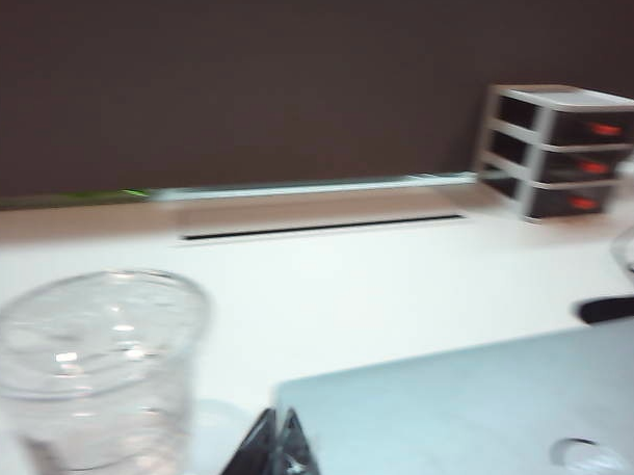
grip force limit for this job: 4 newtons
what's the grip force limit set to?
4 newtons
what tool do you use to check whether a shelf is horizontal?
a spirit level
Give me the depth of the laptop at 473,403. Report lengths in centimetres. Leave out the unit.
30.5
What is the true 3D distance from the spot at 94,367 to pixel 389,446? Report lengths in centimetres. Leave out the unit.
17.2
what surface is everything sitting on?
it's all on a white tabletop.
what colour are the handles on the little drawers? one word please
red
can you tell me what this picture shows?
a blurry view of a clear cup, a flat silvery panel that looks like a laptop lid, and a small set of drawers, with dark gripper tips at the bottom edge.
